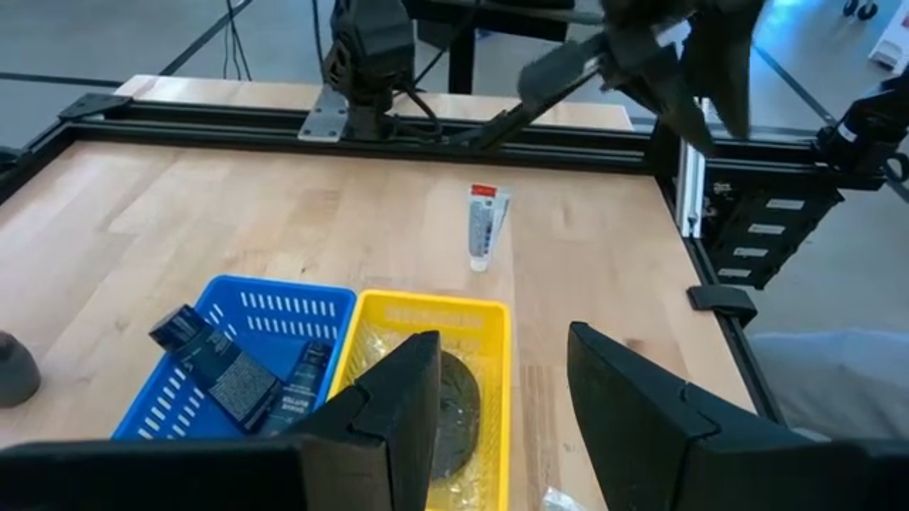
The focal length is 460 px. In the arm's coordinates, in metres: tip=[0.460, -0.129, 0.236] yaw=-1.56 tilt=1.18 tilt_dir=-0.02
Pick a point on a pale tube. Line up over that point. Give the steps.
Pale tube: pixel (483, 224)
Spot straight below the gripper: below the image
Gap right in the image ~ 0.023 m
Gap up in the image ~ 0.243 m
Image right, in the arm's axes = (cos(yaw), sin(yaw)) = (cos(-1.56), sin(-1.56)) = (0.011, -1.000)
Image up, in the arm's axes = (-sin(yaw), cos(yaw)) = (1.000, 0.011)
Move = gap right * image right + gap up * image up = 0.023 * (0.011, -1.000) + 0.243 * (1.000, 0.011) = (0.243, -0.020) m
Goal = tip + move = (0.460, -0.129) + (0.243, -0.020) = (0.703, -0.149) m
Distance to move = sqrt(0.243**2 + (-0.020)**2) = 0.244 m
Lined up to begin with (within 0.02 m)? 0.244 >= 0.02, so no
